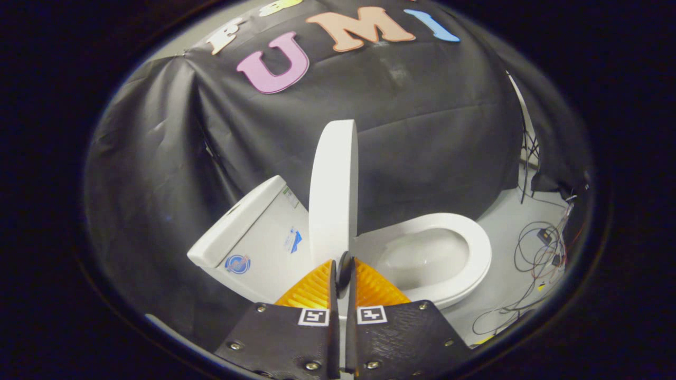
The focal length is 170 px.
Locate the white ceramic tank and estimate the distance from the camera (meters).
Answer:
[248, 232], 0.303 meters

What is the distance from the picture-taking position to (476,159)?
1.919 ft

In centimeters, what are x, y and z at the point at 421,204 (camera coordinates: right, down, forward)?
(36.6, 4.0, 75.2)

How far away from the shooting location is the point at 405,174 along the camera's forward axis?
0.69m

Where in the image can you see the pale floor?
(507, 211)

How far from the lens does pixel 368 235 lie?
54.7cm

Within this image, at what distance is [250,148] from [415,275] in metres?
0.85

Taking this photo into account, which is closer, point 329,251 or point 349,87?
point 329,251

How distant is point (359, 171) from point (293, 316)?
687 mm

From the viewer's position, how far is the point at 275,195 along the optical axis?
44.3 centimetres

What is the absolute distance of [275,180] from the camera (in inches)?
18.91

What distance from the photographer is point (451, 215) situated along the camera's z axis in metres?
0.45

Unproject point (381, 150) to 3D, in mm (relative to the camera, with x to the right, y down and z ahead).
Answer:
(151, -211, 653)

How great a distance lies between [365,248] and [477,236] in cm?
33.7

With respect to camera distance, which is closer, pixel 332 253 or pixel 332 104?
pixel 332 253

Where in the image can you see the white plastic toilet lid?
(334, 190)

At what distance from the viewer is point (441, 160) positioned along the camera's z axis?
2.054 ft

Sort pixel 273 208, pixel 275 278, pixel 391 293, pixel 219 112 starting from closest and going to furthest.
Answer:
pixel 391 293, pixel 275 278, pixel 273 208, pixel 219 112

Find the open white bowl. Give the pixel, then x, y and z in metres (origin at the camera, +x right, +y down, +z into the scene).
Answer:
(438, 253), at (0.293, 0.200, 0.450)

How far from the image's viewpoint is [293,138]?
668 millimetres

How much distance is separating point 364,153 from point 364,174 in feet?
0.34
